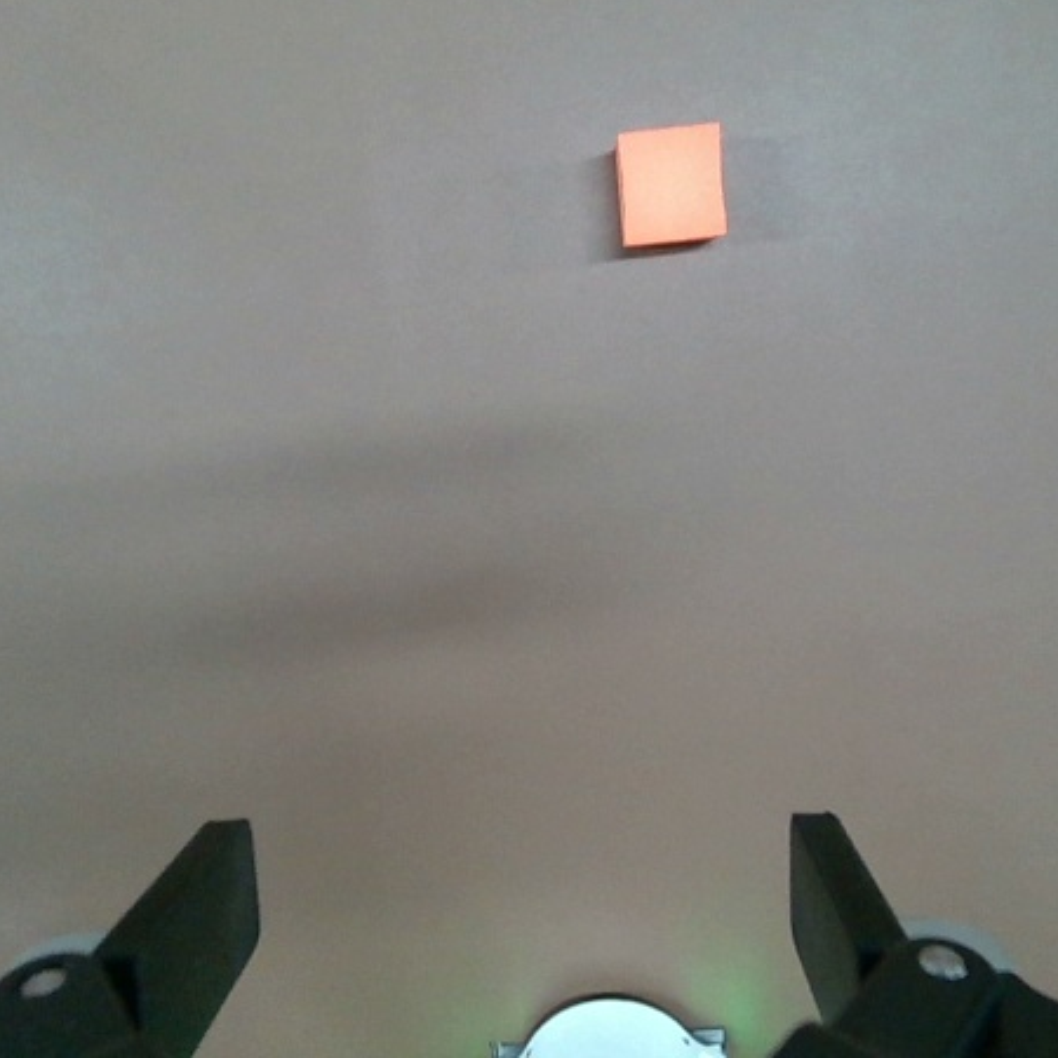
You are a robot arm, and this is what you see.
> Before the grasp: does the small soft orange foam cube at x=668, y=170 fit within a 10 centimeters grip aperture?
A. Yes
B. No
A
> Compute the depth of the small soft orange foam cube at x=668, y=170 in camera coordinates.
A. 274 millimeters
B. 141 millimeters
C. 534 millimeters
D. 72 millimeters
C
